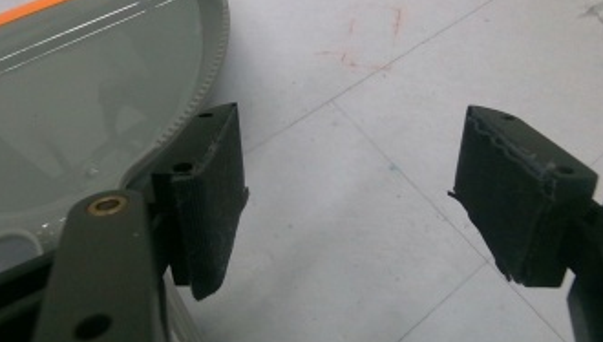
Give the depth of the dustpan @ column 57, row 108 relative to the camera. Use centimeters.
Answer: 18.3 centimeters
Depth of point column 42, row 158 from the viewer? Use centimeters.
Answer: 17.2 centimeters
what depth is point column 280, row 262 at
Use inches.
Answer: 5.7 inches
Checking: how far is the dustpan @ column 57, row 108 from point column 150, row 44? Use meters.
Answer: 0.051 meters
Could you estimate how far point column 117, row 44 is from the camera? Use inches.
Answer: 7.8 inches
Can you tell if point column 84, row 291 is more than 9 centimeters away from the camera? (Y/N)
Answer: N
